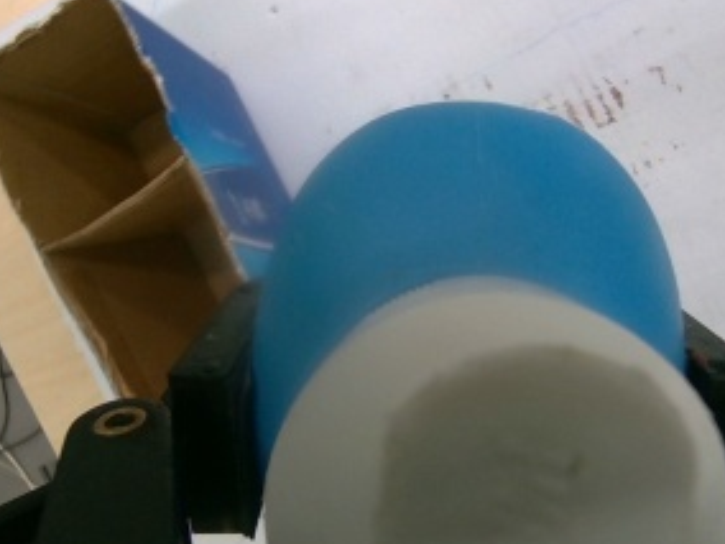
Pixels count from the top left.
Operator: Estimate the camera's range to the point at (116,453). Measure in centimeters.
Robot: roughly 6.5 cm
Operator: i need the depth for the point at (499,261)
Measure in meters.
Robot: roughly 0.069 m
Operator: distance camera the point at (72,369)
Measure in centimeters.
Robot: roughly 51.3 cm
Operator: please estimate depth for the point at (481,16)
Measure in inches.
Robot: roughly 16.2 in
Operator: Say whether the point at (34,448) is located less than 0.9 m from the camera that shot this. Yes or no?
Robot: no
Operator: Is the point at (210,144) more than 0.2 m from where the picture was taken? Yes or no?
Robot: yes
